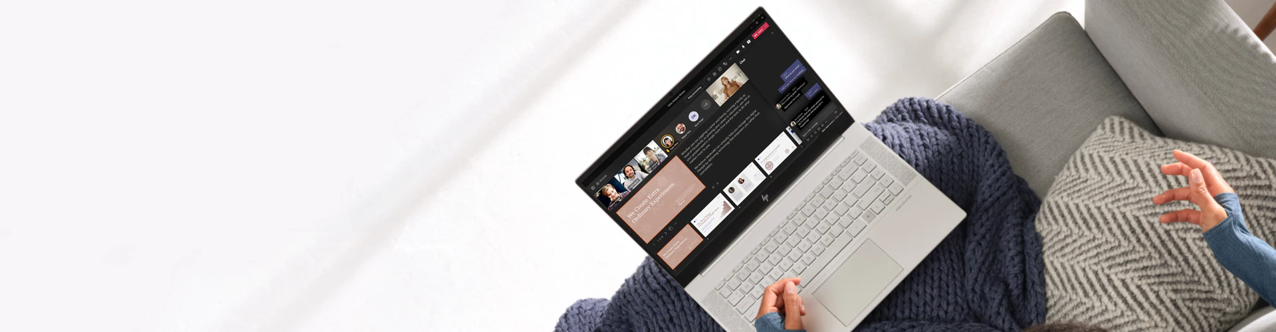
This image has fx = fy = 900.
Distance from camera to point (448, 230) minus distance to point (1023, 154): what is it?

about 358 mm

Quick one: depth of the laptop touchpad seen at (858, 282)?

about 1084 mm

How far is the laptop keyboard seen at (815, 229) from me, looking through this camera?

about 1093 mm

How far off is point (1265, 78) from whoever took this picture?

about 950 mm

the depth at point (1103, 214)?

about 1007 mm

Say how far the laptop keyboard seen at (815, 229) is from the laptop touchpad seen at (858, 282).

about 81 mm

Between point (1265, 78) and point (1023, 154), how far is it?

about 275 mm

